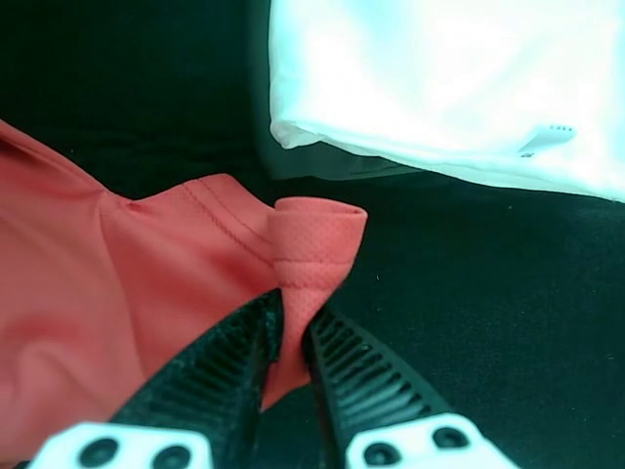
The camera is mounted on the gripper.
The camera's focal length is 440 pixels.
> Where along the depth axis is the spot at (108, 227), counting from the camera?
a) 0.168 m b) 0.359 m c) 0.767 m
a
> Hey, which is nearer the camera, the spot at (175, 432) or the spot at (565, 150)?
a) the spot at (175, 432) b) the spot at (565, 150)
a
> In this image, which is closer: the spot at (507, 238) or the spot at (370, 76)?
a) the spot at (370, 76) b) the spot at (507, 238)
a
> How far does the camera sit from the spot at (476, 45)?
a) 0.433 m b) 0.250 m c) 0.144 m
c
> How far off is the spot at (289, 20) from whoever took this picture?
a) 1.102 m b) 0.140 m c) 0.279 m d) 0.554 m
b
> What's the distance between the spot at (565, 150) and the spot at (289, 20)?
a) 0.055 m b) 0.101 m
b
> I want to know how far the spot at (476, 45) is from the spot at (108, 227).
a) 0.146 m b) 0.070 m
a
